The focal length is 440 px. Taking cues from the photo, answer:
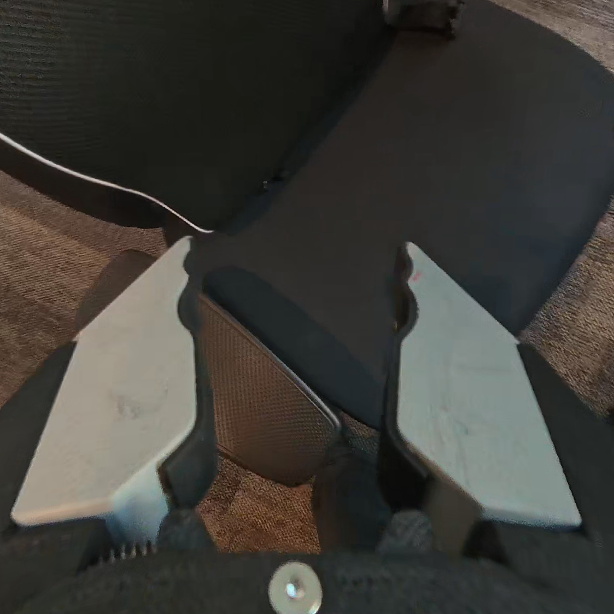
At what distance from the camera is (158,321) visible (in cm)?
9.6

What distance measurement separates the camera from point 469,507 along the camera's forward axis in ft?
0.212

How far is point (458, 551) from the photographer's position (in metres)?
0.069

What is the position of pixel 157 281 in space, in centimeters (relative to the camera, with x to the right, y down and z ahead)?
(-3.7, -0.7, 10.9)

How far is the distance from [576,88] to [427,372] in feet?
1.919

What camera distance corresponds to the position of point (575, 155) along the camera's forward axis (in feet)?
1.696

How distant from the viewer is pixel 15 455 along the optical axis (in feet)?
0.227

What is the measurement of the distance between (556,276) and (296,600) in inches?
23.00

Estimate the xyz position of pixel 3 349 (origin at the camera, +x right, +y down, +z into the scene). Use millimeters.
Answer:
(-752, 98, 1083)

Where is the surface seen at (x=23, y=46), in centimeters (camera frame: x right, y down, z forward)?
(-14.6, -13.5, 21.7)

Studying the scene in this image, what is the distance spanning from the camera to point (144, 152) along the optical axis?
0.331 meters

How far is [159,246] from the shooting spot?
104.7cm

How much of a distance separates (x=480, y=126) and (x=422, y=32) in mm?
140

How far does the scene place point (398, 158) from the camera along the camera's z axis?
53.8 centimetres

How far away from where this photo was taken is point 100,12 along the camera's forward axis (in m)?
0.234
